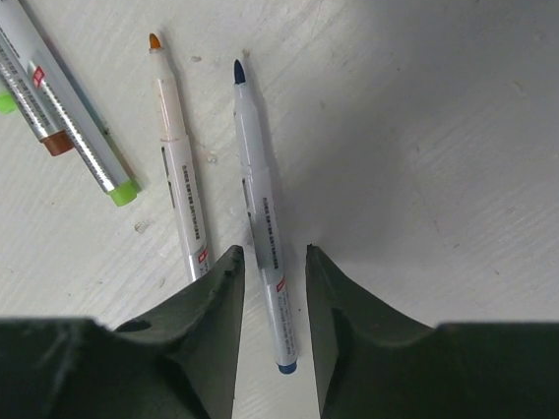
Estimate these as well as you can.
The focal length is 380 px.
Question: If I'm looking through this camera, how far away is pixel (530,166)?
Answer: It's about 4.7 in away.

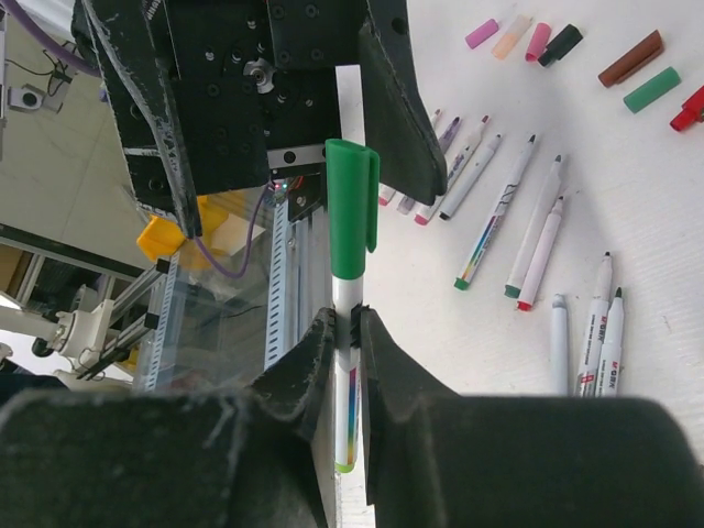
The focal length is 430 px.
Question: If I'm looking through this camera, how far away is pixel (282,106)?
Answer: It's about 8.1 in away.

